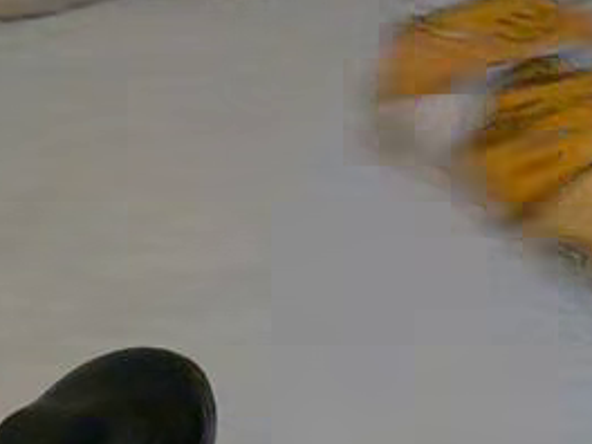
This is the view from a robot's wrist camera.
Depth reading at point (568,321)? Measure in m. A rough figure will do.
0.42
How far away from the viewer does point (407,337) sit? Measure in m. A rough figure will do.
0.44
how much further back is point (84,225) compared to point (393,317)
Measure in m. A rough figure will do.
0.15
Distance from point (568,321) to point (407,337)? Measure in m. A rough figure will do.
0.08
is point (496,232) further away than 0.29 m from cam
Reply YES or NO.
YES
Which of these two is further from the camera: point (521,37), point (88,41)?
point (88,41)
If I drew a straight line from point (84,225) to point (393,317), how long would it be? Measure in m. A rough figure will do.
0.24
